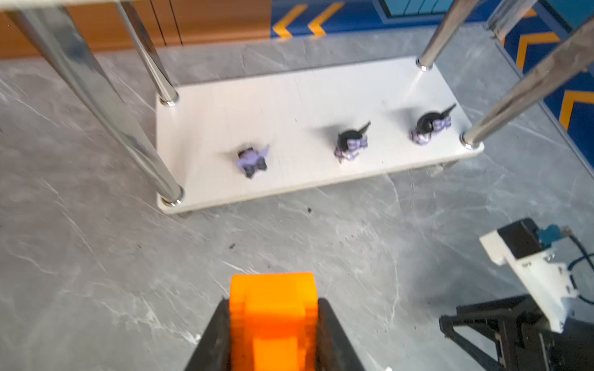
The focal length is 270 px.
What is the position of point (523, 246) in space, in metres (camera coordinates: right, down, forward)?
(0.223, 0.055, 0.295)

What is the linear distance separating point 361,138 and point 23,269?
500mm

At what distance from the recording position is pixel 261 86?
440 mm

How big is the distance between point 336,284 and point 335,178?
144 millimetres

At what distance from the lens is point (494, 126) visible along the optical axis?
400 millimetres

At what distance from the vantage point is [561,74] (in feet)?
1.031

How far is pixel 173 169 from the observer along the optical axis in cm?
36.8

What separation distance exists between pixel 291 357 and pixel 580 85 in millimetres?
821

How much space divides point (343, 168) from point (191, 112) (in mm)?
250

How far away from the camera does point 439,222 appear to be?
18.35 inches

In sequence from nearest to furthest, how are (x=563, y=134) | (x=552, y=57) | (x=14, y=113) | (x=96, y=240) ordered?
(x=552, y=57)
(x=96, y=240)
(x=14, y=113)
(x=563, y=134)

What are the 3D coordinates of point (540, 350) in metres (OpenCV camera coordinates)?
(0.210, 0.132, 0.267)

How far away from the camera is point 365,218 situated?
45.1 cm

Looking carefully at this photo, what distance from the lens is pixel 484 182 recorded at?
50.7cm

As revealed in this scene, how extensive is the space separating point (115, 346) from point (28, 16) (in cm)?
36.7

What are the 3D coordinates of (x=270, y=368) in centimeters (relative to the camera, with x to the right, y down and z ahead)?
(-0.7, 4.3, 7.2)

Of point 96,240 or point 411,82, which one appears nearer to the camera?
point 96,240

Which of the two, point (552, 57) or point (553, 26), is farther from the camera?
point (553, 26)

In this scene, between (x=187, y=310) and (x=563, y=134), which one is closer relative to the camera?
(x=187, y=310)

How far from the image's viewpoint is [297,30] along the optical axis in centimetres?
60.7

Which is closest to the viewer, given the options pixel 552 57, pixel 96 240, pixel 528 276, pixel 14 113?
pixel 528 276

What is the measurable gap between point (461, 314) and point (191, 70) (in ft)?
1.863

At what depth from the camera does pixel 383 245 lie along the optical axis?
43.9 centimetres
